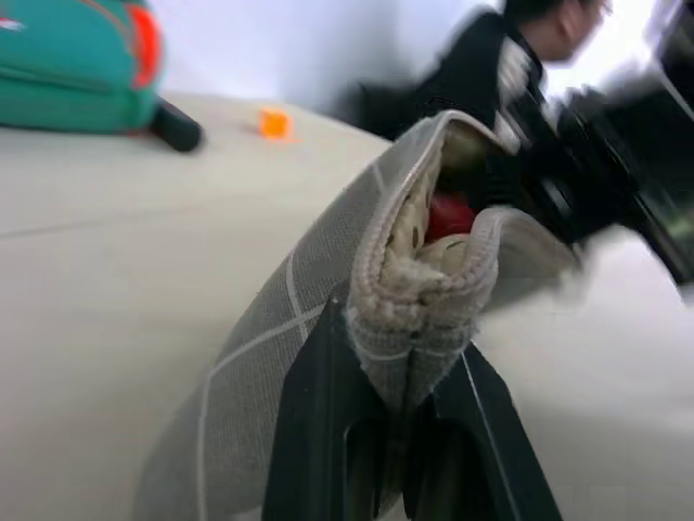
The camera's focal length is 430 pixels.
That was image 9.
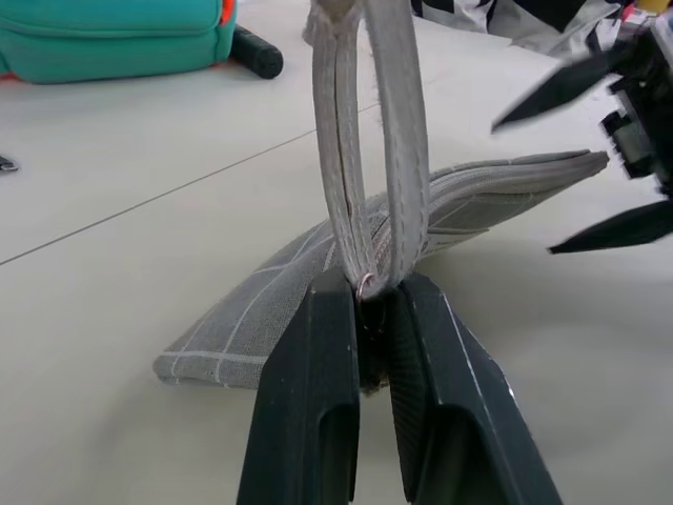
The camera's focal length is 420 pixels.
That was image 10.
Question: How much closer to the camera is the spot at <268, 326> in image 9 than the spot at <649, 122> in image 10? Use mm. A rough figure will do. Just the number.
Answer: 95

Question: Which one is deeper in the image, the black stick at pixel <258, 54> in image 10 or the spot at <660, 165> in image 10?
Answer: black stick at pixel <258, 54> in image 10

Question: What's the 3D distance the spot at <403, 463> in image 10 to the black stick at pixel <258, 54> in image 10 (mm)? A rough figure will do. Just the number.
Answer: 464

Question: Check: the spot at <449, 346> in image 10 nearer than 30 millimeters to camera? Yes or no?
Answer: No.

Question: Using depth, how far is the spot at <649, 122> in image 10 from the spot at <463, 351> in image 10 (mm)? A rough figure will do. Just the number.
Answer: 212

